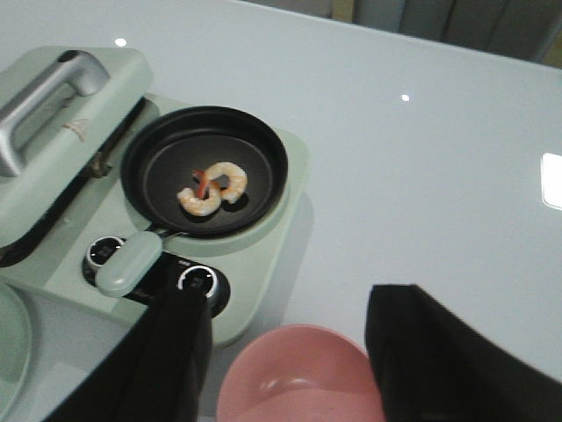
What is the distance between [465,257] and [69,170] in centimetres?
40.3

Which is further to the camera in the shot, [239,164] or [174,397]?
[239,164]

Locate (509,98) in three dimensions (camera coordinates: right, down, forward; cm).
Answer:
(33.4, -14.8, 63.0)

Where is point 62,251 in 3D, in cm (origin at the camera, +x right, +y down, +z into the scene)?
(-19.2, 4.5, 38.8)

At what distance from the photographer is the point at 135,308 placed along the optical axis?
0.359 m

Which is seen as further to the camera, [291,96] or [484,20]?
[484,20]

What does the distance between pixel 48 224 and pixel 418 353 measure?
15.65 inches

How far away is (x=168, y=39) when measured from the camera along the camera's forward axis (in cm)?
68.3

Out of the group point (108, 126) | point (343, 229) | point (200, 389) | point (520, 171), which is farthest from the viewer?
point (520, 171)

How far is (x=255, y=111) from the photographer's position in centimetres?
59.2

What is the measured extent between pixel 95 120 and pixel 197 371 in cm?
35.9

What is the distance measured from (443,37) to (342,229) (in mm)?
881

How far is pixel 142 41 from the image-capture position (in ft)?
2.218

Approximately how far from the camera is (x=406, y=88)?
0.635 metres

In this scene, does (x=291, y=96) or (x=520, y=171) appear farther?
(x=291, y=96)

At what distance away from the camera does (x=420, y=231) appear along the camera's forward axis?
0.487m

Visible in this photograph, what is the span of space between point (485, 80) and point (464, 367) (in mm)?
669

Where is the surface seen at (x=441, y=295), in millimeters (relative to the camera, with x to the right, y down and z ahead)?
(165, 96, 442)

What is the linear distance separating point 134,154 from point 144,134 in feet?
0.082

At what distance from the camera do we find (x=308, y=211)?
19.53 inches

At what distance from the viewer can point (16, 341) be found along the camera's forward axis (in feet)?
1.275

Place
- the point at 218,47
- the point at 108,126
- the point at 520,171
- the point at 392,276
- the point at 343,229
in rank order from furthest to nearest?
1. the point at 218,47
2. the point at 520,171
3. the point at 343,229
4. the point at 392,276
5. the point at 108,126

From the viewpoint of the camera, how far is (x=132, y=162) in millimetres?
436
